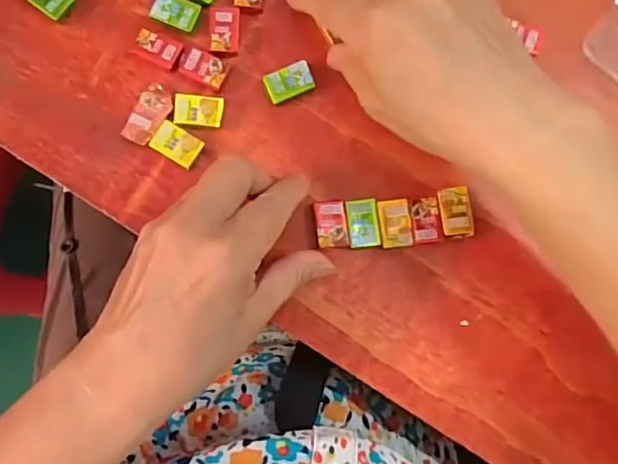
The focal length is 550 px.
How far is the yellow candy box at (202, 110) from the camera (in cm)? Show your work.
Edges: (173, 108), (223, 113)
Physical span ≈ 2.8 cm
Span in the image = sqrt((223 - 173)^2 + (113 - 108)^2) = 50 px
Depth = focal length * physical span / span in the image = 550 * 2.8 / 50 = 30.8 cm
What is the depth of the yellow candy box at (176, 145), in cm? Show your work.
Edges: (155, 131), (198, 157)
Physical span ≈ 2.7 cm
Span in the image = sqrt((198 - 155)^2 + (157 - 131)^2) = 50 px
Depth = focal length * physical span / span in the image = 550 * 2.7 / 50 = 29.7 cm
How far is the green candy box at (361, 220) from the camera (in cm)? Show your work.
Edges: (360, 199), (366, 248)
Physical span ≈ 2.7 cm
Span in the image = sqrt((366 - 360)^2 + (248 - 199)^2) = 49 px
Depth = focal length * physical span / span in the image = 550 * 2.7 / 49 = 30.3 cm
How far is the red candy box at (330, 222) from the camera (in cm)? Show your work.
Edges: (327, 200), (334, 248)
Physical span ≈ 2.6 cm
Span in the image = sqrt((334 - 327)^2 + (248 - 200)^2) = 49 px
Depth = focal length * physical span / span in the image = 550 * 2.6 / 49 = 29.2 cm
